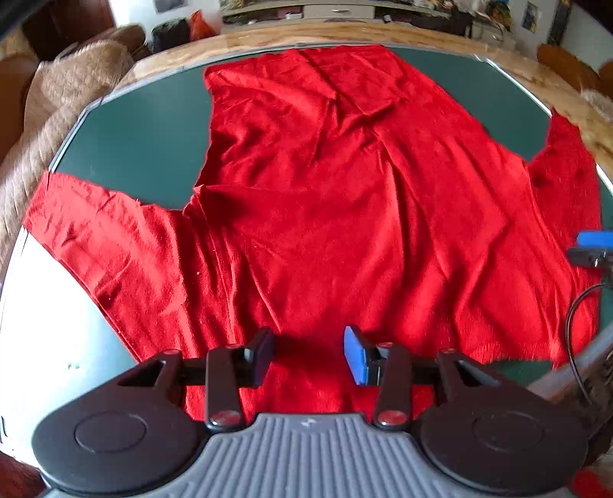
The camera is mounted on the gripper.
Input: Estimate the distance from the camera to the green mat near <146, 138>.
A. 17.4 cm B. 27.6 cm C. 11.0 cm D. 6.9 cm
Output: B.
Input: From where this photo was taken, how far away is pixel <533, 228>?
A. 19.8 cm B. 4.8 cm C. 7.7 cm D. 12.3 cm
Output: A.
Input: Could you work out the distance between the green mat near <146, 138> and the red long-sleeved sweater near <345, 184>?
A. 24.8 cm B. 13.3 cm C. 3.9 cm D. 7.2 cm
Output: A.
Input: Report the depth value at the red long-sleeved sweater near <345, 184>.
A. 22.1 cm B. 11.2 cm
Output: A.
